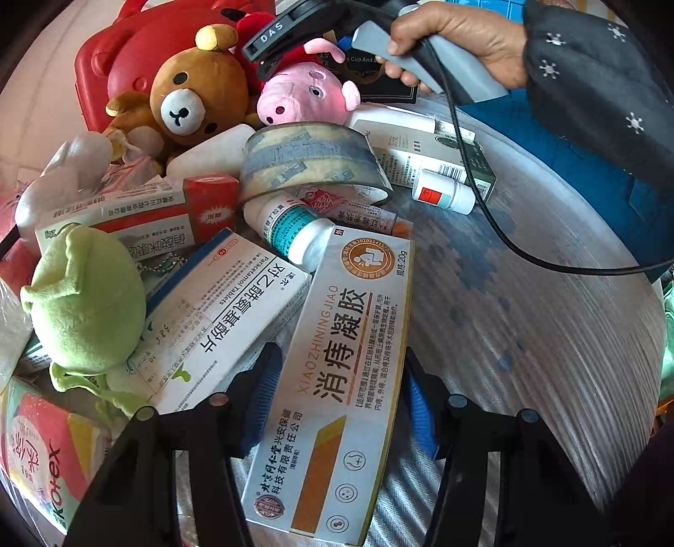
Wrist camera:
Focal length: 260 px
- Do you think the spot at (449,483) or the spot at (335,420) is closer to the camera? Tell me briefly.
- The spot at (449,483) sits closer.
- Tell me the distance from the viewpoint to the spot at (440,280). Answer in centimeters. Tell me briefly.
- Depth: 15.4 cm.
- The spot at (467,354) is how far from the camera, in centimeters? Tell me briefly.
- Maybe 12.5 cm.
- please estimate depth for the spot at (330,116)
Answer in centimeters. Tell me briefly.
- Its depth is about 20.6 cm.
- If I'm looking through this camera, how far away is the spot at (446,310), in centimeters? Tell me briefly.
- Depth: 14.2 cm.
